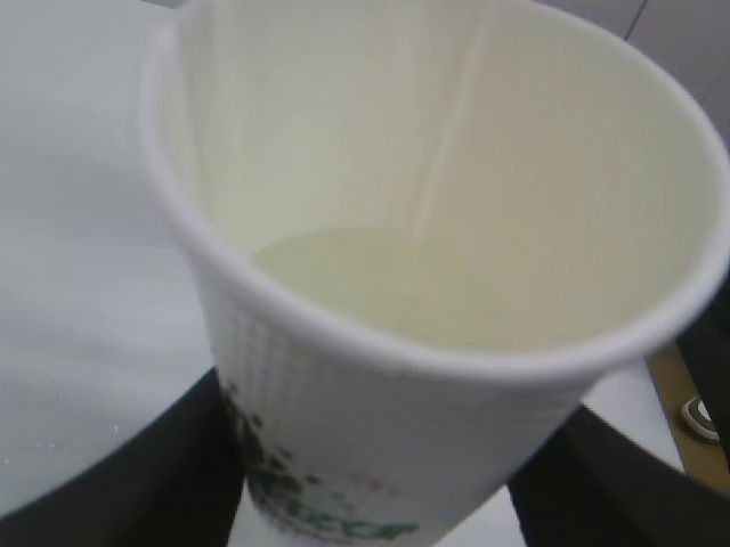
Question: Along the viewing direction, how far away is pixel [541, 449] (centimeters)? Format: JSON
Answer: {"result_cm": 9.6}

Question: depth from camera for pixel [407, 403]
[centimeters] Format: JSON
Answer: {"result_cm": 6.1}

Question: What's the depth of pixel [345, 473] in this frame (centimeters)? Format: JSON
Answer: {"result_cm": 7.7}

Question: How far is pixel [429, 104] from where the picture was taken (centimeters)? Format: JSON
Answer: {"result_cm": 11.2}

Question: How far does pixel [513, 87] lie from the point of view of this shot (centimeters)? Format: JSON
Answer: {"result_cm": 10.3}

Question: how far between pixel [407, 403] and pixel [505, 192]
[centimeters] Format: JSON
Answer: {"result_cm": 6.4}

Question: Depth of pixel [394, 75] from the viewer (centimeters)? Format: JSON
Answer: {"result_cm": 11.0}

